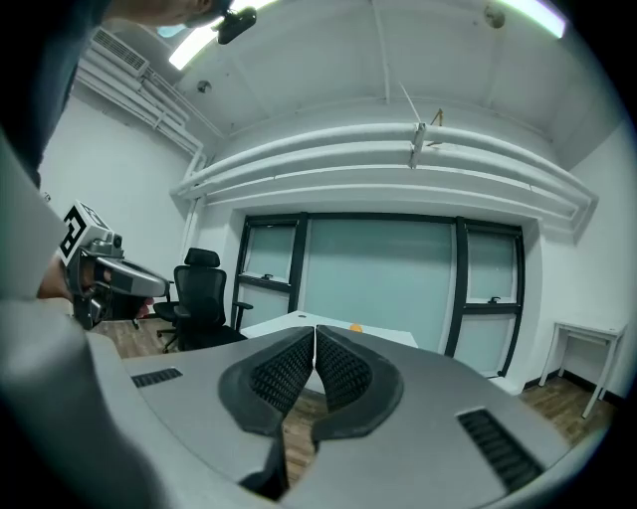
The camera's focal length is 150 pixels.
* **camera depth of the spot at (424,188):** 115.0 centimetres.
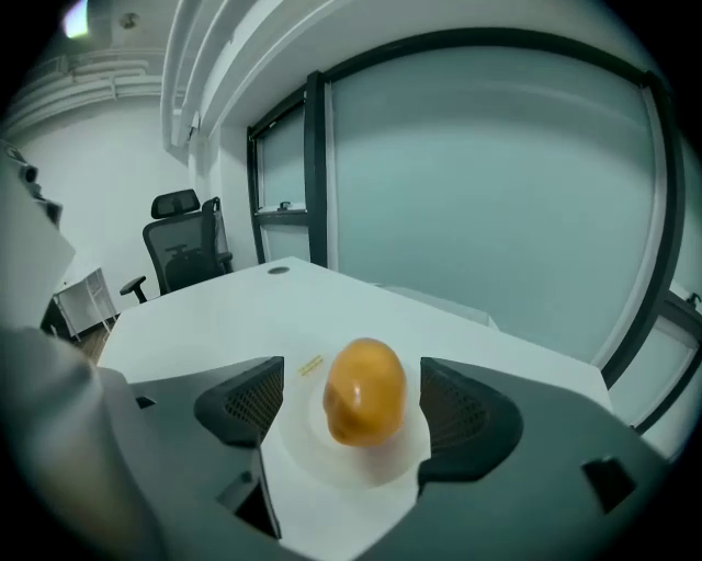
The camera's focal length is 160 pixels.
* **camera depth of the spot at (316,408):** 15.4 centimetres.
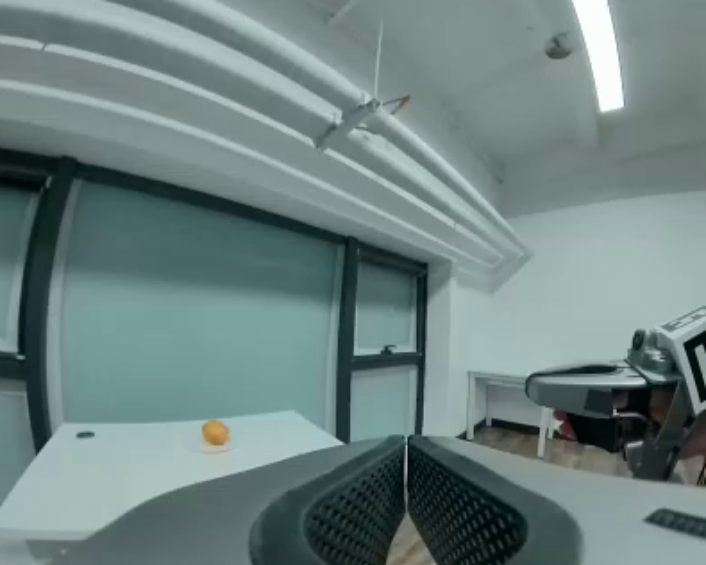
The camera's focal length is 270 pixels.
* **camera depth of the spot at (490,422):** 270.9 centimetres.
